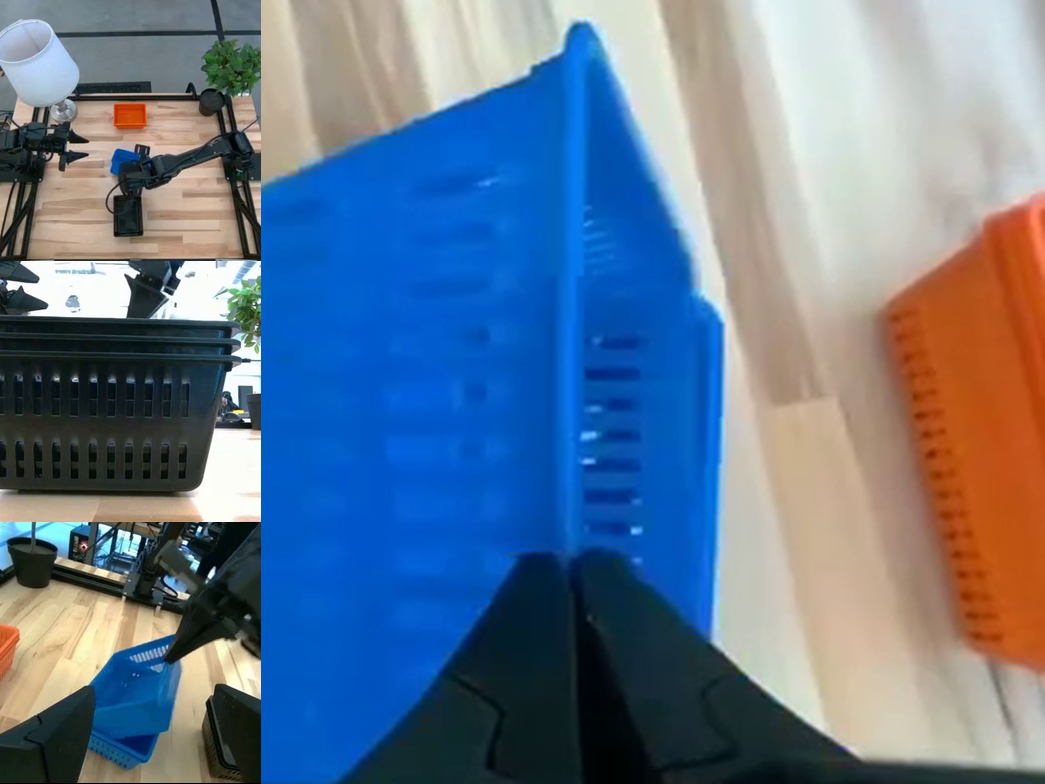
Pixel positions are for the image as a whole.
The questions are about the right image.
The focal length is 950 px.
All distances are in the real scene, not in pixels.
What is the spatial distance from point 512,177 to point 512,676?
78 millimetres

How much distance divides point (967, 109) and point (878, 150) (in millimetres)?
57

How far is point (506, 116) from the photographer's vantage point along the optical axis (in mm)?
133

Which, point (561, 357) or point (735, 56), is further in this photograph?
point (735, 56)

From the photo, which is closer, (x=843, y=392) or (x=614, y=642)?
(x=614, y=642)

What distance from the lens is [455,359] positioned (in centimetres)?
12.6

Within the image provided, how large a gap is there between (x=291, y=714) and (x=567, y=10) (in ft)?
0.864

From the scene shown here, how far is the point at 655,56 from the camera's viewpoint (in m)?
0.339

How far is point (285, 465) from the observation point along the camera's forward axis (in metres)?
0.134

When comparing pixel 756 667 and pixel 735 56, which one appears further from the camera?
pixel 735 56

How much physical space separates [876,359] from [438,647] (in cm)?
27.2

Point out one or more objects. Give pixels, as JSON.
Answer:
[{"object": "tilted blue plastic mesh basket", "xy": [444, 403]}]

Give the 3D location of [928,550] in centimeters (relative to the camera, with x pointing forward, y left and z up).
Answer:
(35.9, -9.4, -5.6)

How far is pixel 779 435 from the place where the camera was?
332 millimetres

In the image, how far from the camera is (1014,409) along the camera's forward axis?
320 millimetres

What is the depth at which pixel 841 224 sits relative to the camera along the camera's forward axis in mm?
370

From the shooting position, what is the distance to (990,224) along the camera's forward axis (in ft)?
1.046

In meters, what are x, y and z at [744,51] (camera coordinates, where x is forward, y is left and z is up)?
(0.362, -0.030, 0.122)
